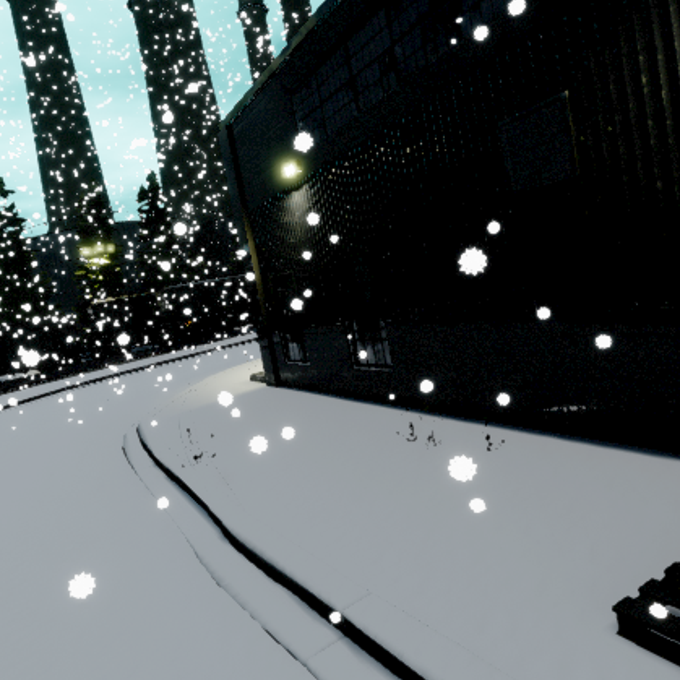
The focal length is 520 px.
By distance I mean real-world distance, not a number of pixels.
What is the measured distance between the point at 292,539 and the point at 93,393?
21.5 meters

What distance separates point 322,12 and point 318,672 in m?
10.6

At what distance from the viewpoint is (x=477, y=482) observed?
6.45 metres

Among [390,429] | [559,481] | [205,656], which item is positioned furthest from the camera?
[390,429]

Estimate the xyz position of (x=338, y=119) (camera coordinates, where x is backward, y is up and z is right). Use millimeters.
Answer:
(-10595, 4531, -76)

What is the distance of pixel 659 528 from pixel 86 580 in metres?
4.73

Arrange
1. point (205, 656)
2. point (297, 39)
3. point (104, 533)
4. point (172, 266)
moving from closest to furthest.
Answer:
point (205, 656)
point (104, 533)
point (297, 39)
point (172, 266)

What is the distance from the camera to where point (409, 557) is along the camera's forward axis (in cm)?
498

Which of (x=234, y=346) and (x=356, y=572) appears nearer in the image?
(x=356, y=572)

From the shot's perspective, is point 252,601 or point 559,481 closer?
point 252,601

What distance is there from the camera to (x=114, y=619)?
510cm

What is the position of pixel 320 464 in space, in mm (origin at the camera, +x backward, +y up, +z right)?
(-7936, -1890, -331)

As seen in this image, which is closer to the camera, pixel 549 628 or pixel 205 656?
pixel 549 628

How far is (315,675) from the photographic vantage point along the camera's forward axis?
13.0 ft

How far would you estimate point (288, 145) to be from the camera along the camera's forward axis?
12.2m

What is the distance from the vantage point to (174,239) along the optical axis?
50.4m

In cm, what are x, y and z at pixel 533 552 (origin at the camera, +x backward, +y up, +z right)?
(-479, -186, 166)

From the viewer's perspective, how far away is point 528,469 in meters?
6.59

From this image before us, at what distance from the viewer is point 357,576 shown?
4777mm

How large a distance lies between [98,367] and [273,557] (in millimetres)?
35219

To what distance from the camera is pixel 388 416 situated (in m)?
10.1

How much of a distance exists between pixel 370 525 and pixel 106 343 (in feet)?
131

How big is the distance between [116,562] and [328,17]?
33.0 feet
